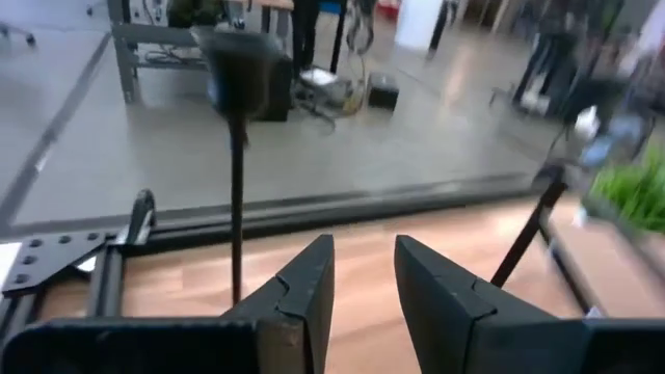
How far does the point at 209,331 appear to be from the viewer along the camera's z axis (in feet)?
0.116

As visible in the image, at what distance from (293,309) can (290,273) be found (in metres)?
0.016

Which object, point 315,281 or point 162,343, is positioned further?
point 315,281

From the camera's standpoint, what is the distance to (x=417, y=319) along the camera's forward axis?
8.6cm

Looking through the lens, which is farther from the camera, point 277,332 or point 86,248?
point 86,248

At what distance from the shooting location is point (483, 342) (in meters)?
0.056

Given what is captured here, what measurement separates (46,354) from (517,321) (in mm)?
65

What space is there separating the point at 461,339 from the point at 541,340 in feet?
0.074

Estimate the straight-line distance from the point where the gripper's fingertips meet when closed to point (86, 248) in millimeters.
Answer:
332

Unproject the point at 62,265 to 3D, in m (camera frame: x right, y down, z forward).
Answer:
(-0.250, 0.069, 0.306)

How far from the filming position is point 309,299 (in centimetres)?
6.4

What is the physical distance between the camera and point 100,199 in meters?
1.670

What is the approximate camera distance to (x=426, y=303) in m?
0.080

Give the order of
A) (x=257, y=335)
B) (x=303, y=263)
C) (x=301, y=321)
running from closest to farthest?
(x=257, y=335), (x=301, y=321), (x=303, y=263)

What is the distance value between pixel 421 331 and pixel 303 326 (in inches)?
1.53

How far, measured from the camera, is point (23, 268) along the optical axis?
30.1 centimetres

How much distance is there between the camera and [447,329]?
0.226ft

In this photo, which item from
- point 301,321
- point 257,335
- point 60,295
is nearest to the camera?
point 257,335

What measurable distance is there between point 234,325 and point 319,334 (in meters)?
0.044

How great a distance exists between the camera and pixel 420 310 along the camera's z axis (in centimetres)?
8.4

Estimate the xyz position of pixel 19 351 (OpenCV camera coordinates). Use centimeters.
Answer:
(-3.4, 1.7, 3.6)

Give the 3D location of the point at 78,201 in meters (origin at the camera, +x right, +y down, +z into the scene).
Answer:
(-1.264, 0.050, 1.638)

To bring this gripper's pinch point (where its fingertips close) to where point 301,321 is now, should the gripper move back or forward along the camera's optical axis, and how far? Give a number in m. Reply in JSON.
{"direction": "back", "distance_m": 0.052}

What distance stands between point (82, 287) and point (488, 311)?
1.189 ft

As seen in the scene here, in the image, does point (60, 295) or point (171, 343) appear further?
point (60, 295)

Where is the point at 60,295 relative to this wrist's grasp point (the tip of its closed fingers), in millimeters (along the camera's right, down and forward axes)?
(-254, 74, 186)
